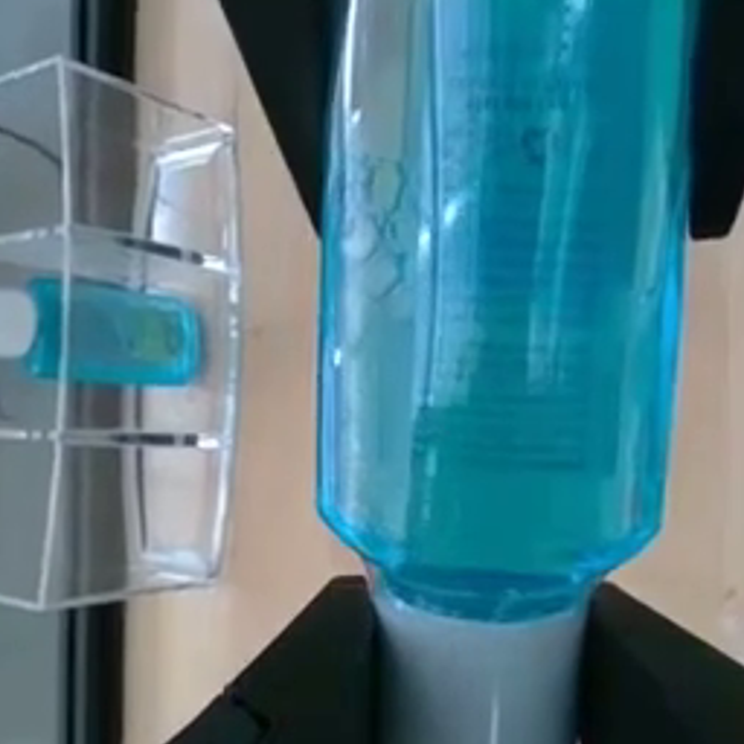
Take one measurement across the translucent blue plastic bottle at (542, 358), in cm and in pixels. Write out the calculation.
Real size ~ 3.3 cm
Endpoints: (320, 346), (671, 365)
Apparent size = sqrt((671 - 320)**2 + (365 - 346)**2) = 352 px
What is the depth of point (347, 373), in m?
0.09
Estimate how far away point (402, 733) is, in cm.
9.2
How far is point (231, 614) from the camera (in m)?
0.36
